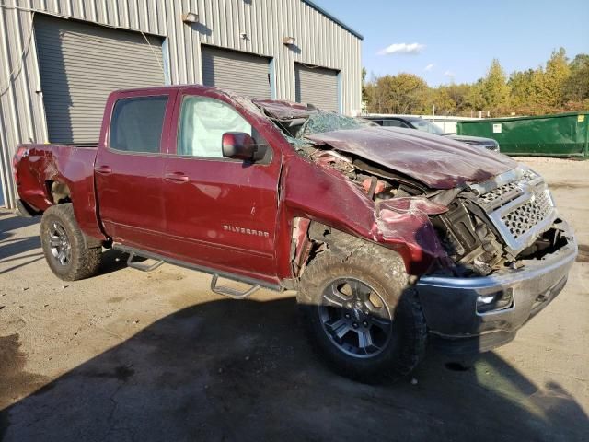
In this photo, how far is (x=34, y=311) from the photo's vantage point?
455 cm

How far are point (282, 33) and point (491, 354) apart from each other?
13.6 m

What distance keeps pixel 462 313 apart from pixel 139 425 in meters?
1.99

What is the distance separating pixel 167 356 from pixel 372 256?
1.79m

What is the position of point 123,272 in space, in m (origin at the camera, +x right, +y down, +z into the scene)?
(-2.10, 0.63, 5.73)

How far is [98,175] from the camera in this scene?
15.0ft

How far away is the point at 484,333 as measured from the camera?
277cm

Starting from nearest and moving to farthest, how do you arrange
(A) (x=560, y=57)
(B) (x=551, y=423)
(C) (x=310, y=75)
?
(B) (x=551, y=423), (C) (x=310, y=75), (A) (x=560, y=57)

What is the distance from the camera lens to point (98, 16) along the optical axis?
10.2 meters

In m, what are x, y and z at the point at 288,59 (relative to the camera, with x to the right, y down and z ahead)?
(-0.20, -5.30, 15.31)

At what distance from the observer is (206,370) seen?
3352 mm

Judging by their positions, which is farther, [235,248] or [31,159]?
[31,159]

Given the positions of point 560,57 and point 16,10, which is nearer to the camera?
point 16,10

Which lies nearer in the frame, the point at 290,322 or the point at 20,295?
the point at 290,322

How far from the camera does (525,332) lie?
3820mm

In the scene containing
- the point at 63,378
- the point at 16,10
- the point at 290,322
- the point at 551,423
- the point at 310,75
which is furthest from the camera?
the point at 310,75

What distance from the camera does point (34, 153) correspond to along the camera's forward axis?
5.40 meters

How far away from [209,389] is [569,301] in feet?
11.3

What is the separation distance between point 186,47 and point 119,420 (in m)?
11.0

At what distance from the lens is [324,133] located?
3699 millimetres

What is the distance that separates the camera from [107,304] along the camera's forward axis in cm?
468

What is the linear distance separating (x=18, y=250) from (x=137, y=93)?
12.7ft

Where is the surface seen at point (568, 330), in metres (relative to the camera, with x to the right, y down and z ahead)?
(2.25, 0.89, 3.83)
